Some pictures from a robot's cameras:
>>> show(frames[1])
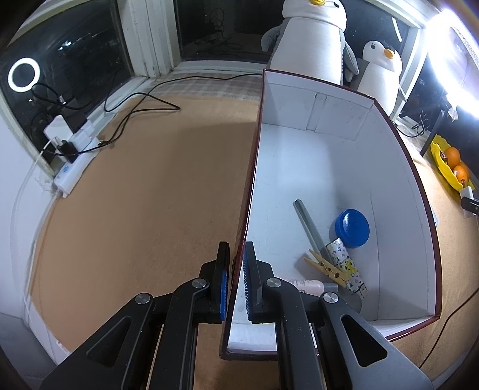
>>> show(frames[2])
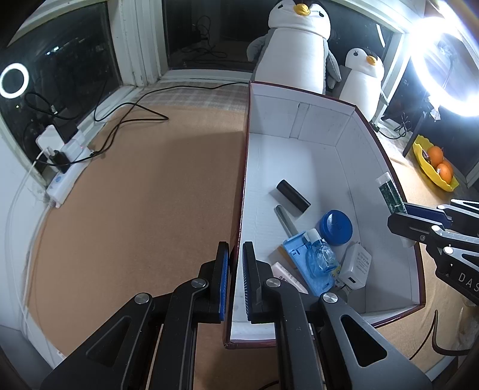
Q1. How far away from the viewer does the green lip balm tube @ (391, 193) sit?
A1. About 11.7 cm from the camera.

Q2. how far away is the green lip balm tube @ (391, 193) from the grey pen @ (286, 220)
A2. It comes to 13.7 cm.

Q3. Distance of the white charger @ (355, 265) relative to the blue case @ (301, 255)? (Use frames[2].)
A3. roughly 7.0 cm

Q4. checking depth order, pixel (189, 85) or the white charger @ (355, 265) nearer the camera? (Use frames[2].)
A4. The white charger @ (355, 265) is closer to the camera.

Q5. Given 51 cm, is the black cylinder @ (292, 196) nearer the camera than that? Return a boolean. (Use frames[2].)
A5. True

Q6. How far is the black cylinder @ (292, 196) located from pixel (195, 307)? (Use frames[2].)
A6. Looks like 19.9 cm.

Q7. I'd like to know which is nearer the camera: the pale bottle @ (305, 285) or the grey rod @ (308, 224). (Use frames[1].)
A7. It looks like the pale bottle is nearer.

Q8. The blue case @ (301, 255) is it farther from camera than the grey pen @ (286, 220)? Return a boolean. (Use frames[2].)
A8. False

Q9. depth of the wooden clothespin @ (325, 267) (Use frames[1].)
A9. The wooden clothespin @ (325, 267) sits about 17.0 cm away.

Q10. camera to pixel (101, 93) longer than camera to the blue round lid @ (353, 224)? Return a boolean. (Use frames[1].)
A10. True

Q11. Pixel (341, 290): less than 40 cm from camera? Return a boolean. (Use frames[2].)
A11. True

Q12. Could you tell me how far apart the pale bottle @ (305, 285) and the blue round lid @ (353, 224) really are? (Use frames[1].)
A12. Roughly 10.0 cm.

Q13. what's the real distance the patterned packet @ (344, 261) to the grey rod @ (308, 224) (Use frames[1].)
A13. Somewhere around 6.3 cm.

